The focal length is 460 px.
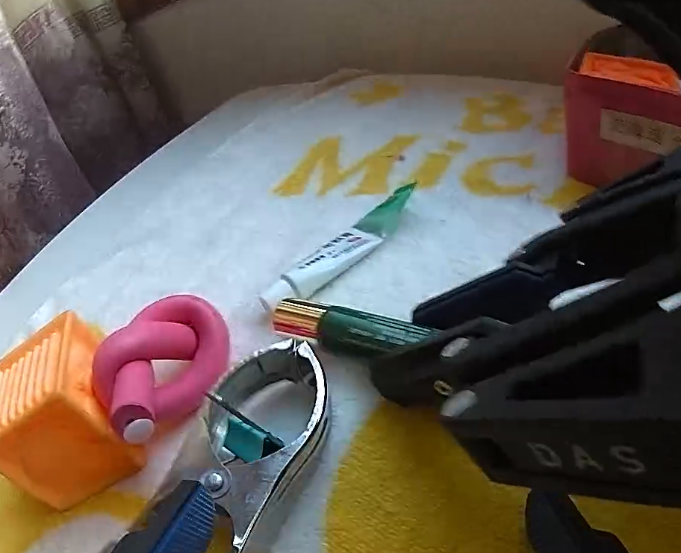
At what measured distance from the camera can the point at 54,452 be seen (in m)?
0.140

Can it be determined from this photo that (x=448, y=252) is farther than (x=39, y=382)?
Yes

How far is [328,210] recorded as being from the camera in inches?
9.94

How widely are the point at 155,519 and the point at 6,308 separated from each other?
369mm

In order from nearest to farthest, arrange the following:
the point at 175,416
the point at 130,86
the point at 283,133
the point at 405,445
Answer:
1. the point at 405,445
2. the point at 175,416
3. the point at 283,133
4. the point at 130,86

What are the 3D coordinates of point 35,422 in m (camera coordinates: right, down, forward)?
(-0.110, 0.046, 0.132)

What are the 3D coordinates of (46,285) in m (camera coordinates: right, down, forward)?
(-0.246, -0.003, 0.329)

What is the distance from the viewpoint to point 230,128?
435mm

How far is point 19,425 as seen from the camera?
129 millimetres

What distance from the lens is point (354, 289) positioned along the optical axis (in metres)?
0.197

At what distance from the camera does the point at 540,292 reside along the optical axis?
0.410 feet

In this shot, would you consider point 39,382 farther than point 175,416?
No

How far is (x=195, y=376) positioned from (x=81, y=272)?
20.7 centimetres

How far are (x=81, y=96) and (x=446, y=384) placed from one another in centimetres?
78.1

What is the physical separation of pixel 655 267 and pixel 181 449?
0.533 ft

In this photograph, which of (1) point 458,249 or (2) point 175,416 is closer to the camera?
(2) point 175,416

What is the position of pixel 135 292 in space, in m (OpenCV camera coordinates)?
(-0.124, 0.006, 0.259)

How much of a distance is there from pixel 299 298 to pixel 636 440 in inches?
6.33

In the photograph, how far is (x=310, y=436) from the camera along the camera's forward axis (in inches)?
5.39

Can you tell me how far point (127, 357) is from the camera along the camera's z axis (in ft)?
0.510

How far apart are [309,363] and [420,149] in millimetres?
173

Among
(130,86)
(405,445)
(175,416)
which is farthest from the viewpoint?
(130,86)

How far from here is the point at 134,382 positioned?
5.69 inches
